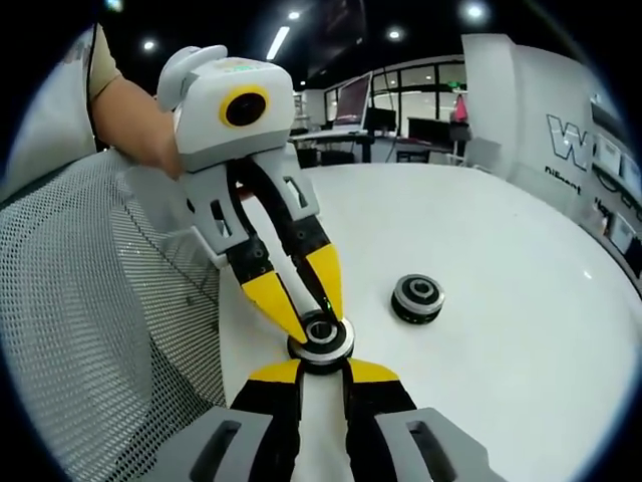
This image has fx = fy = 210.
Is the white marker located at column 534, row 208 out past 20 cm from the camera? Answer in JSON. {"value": null}
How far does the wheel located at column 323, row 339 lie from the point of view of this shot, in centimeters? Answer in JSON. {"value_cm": 12}
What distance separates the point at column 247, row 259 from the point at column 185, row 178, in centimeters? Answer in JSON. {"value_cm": 7}
